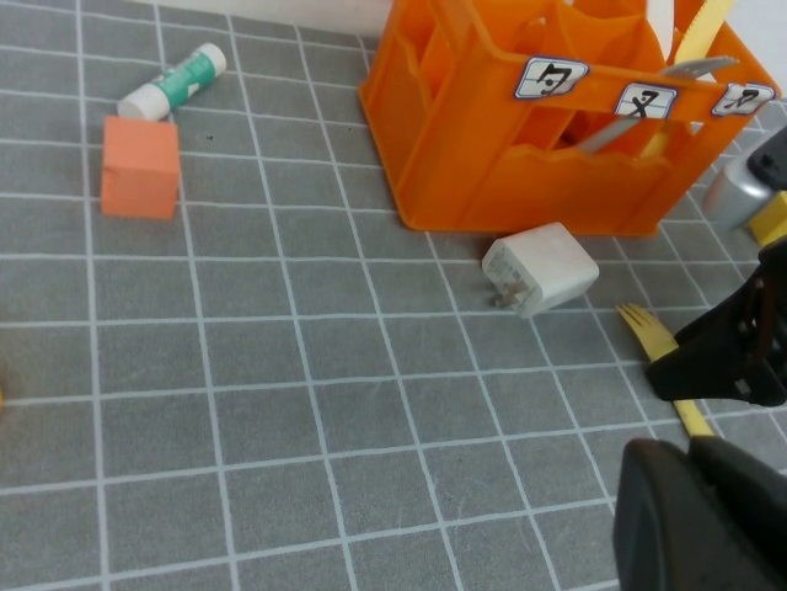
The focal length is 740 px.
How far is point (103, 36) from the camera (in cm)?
44.9
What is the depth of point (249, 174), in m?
0.422
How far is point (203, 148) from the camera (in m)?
0.422
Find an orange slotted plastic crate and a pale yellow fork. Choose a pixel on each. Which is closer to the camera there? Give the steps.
Orange slotted plastic crate: at (480, 159), depth: about 39.5 cm
Pale yellow fork: at (654, 337), depth: about 45.1 cm
Comparison: 39.5 < 45.1
Answer: orange slotted plastic crate
